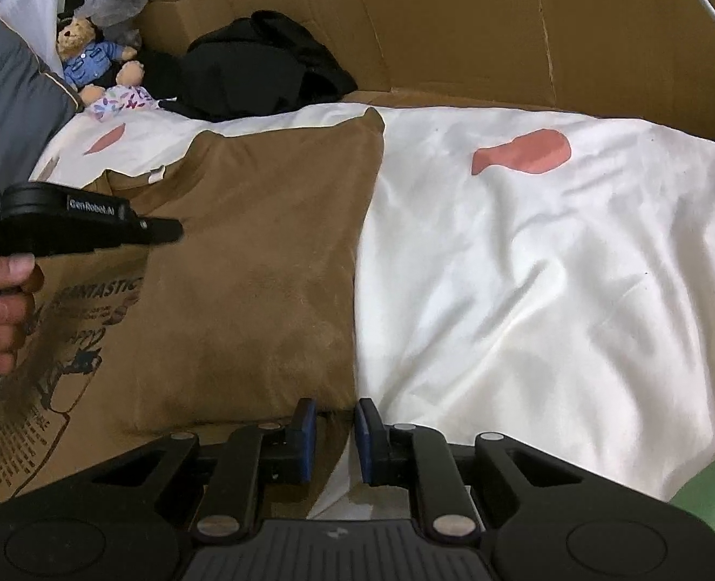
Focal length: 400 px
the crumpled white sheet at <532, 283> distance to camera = 175 mm
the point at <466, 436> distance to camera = 136 mm
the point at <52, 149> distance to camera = 560 mm
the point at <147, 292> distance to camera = 253 mm
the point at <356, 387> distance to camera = 162 mm
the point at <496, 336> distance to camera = 162 mm
